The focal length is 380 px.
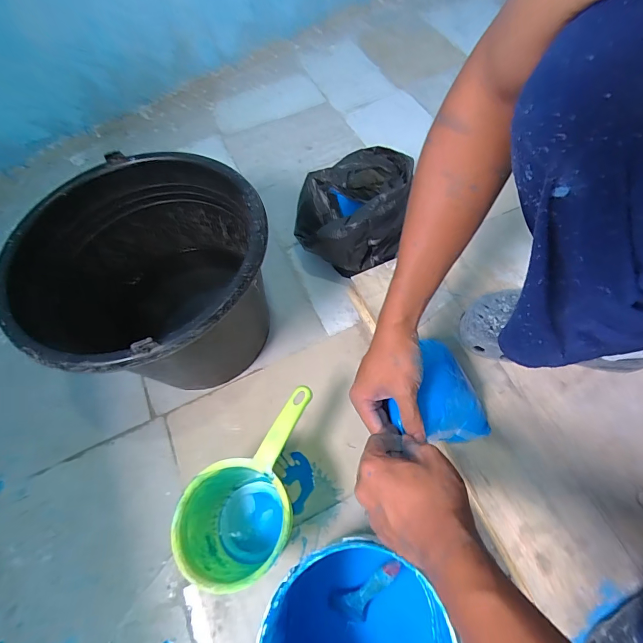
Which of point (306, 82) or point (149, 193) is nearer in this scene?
point (149, 193)

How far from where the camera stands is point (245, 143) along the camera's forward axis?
3.132 ft

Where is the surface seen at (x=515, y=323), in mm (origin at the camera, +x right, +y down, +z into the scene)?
(204, 1, 380)

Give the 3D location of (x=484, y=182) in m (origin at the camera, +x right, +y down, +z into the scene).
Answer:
(0.148, -0.126, 0.329)

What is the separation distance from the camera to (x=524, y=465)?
0.48 meters

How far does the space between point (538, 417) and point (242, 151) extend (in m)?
0.86

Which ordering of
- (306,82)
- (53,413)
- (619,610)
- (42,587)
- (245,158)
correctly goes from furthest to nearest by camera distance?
(306,82)
(245,158)
(53,413)
(42,587)
(619,610)

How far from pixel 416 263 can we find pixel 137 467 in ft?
1.78

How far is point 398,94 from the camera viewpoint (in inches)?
39.59

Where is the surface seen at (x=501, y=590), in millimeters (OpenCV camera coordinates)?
(106, 158, 217)

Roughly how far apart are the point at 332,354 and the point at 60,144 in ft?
2.91

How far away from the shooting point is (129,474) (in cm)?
62.0

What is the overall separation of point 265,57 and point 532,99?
1162mm

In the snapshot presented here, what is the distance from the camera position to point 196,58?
105.7 cm

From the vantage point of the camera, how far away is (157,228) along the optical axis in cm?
66.0

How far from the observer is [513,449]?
488mm

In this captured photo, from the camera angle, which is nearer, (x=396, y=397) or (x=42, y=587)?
(x=396, y=397)

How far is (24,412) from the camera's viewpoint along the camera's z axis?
0.68 meters

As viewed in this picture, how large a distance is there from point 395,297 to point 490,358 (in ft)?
0.82

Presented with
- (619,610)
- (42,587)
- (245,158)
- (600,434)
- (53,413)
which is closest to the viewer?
(619,610)

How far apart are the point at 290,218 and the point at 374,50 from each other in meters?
0.71

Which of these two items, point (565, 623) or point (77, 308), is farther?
point (77, 308)

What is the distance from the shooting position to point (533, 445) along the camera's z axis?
19.10 inches
